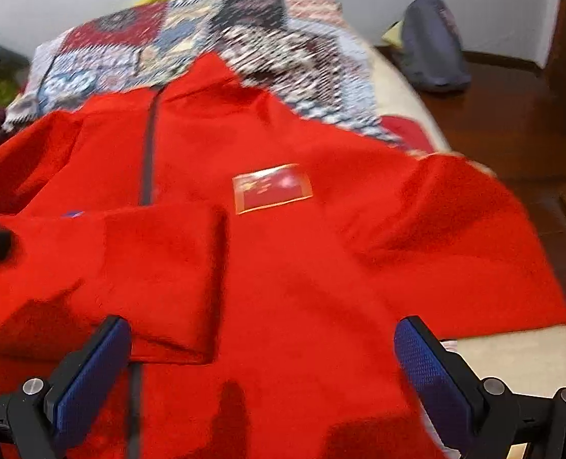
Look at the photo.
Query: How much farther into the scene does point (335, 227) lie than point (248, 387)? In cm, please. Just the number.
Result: 6.5
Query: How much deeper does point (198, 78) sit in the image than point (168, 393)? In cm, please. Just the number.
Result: 16.4
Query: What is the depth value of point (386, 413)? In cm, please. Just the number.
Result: 14.7
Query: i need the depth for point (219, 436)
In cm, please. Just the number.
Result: 14.0
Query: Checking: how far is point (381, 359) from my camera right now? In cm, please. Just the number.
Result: 16.8
